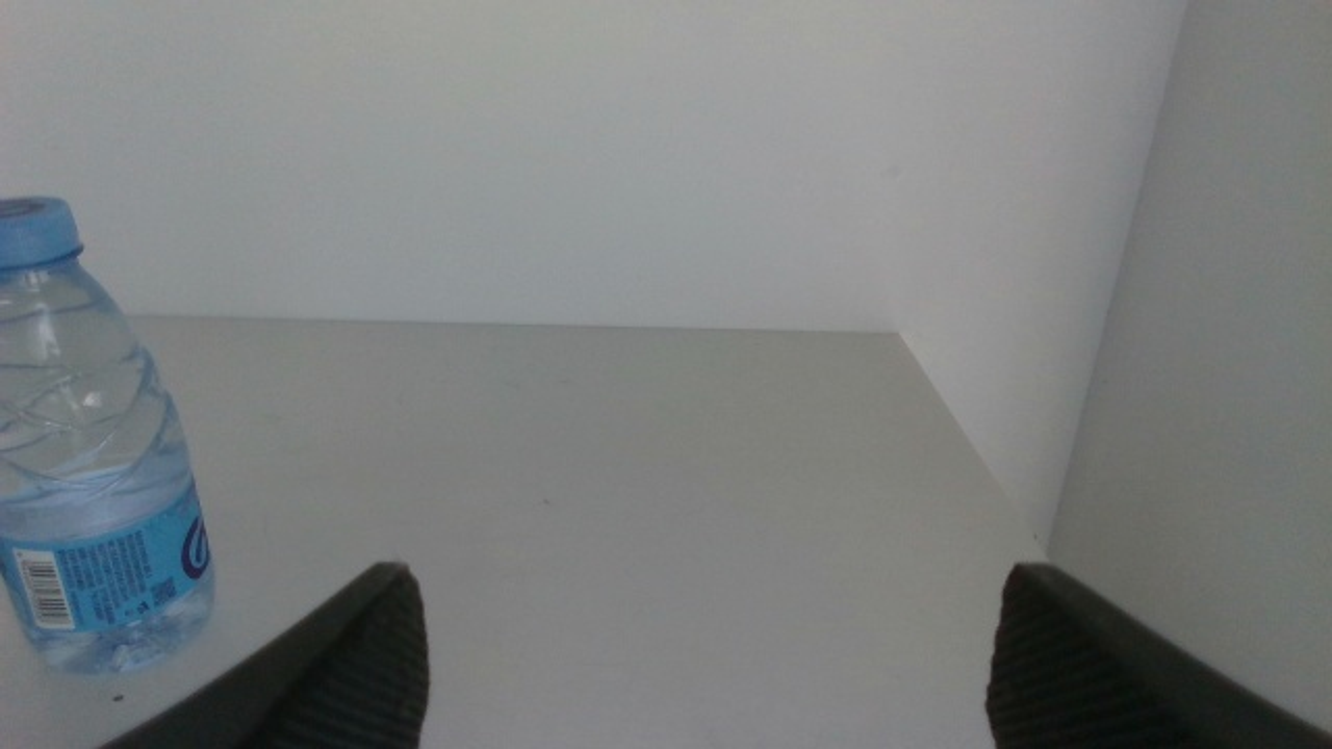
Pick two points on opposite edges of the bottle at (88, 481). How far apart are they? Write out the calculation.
Actual size ≈ 16.5 cm
Opposite edges: (32, 198), (126, 667)
Size in the image = √((126 − 32)² + (667 − 198)²) = 478 px
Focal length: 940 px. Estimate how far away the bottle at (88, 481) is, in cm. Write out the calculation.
Depth = focal length × actual size ÷ size in the image = 940 × 16.5 ÷ 478 = 32.4 cm
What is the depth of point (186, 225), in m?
0.601
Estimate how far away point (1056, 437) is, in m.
0.732
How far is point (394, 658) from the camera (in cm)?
10.6
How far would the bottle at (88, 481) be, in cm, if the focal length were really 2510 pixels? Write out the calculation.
Depth = focal length × actual size ÷ size in the image = 2510 × 16.5 ÷ 478 = 86.6 cm
